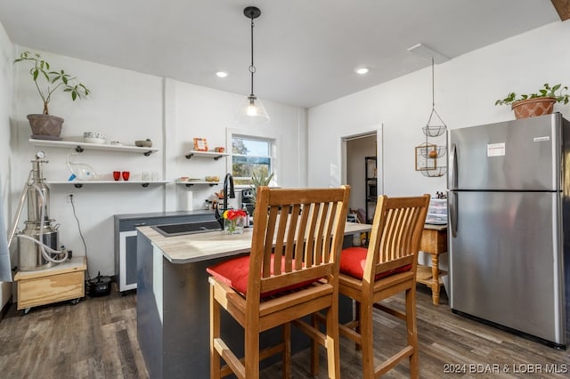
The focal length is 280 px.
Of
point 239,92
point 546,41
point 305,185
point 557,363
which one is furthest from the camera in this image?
point 305,185

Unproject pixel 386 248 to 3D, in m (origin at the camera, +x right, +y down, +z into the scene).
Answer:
(0.54, 0.32, 1.50)

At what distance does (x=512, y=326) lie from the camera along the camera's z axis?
219 cm

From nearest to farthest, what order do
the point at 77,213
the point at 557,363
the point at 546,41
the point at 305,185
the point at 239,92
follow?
the point at 557,363 → the point at 546,41 → the point at 77,213 → the point at 239,92 → the point at 305,185

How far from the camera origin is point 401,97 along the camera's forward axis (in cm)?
367

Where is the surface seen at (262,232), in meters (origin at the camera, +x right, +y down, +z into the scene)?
(-0.09, 0.16, 1.05)

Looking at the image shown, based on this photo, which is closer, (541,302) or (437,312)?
(541,302)

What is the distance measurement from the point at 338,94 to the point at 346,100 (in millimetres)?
157

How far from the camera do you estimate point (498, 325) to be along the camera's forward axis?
2279mm

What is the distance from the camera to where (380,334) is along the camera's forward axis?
7.33 feet

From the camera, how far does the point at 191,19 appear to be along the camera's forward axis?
7.88ft

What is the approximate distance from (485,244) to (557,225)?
47cm

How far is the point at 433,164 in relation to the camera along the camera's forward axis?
10.9 feet

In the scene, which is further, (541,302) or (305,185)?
(305,185)

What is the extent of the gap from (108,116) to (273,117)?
2432 millimetres

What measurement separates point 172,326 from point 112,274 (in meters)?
2.46

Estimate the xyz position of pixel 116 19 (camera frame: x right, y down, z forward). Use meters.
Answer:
(-1.45, -1.47, 2.41)

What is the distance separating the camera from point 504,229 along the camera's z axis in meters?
2.21

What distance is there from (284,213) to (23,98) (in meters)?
3.45

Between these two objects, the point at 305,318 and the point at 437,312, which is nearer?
the point at 305,318

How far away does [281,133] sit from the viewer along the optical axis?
16.0 ft

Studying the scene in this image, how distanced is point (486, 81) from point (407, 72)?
0.91 m

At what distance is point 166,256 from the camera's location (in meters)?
1.28
